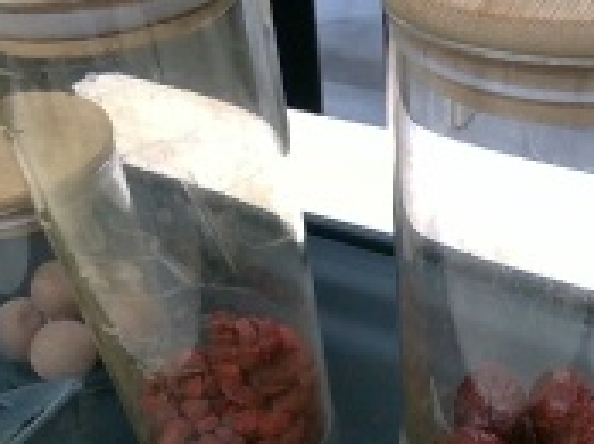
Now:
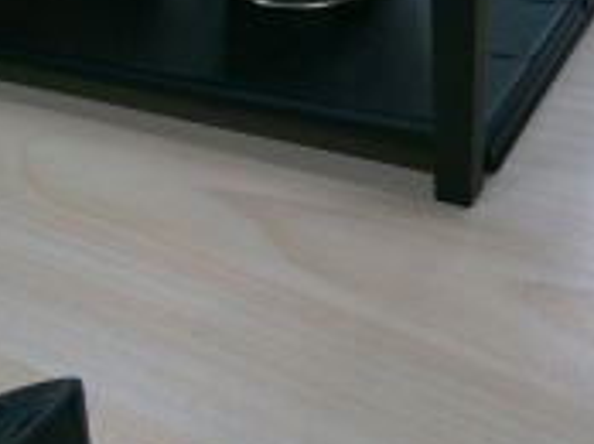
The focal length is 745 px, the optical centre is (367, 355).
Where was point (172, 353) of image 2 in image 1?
out of view
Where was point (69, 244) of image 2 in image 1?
out of view
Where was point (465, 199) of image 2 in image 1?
out of view
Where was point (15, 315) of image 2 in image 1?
out of view
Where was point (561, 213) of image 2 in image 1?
out of view
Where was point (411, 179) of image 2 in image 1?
out of view
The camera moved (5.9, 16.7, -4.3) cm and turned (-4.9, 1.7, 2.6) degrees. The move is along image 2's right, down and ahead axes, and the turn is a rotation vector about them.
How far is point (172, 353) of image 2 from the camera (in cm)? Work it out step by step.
Same point in image 1: out of view, so can't triangulate
Depth ≈ 16.3 cm
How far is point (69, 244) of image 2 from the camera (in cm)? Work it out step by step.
Same point in image 1: out of view, so can't triangulate
Depth ≈ 19.1 cm
